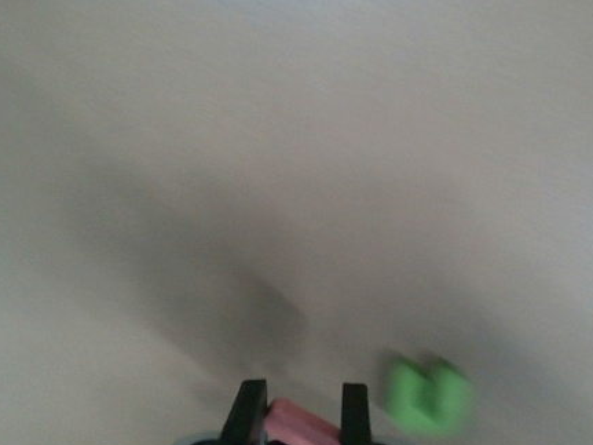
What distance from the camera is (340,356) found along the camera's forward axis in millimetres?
192

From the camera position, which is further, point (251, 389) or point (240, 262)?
point (240, 262)

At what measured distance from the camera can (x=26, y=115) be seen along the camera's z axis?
0.586 feet

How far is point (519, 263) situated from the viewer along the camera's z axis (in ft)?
0.584

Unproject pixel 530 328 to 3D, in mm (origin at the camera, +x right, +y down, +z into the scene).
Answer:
(84, 38, 184)

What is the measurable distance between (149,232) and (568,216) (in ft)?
0.467

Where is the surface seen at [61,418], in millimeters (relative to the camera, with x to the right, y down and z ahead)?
(-88, 73, 206)

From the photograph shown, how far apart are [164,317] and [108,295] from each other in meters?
0.021

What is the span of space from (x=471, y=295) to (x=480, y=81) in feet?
0.238

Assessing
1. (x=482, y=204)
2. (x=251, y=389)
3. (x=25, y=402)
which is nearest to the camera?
(x=251, y=389)

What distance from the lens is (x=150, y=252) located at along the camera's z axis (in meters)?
0.187

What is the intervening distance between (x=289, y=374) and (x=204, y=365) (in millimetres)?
31

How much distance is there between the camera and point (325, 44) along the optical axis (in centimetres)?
16.6

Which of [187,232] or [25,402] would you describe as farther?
[25,402]

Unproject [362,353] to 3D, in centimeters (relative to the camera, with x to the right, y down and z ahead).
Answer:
(2.4, 4.7, 19.1)

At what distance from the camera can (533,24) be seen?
159mm

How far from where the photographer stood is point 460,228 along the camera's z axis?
177mm

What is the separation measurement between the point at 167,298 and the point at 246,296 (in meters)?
0.028

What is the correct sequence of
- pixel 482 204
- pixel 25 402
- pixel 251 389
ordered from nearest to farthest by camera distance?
pixel 251 389
pixel 482 204
pixel 25 402

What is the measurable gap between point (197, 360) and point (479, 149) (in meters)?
0.123

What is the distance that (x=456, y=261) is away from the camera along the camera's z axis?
0.180 meters

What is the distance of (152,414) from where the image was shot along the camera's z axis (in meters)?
0.203
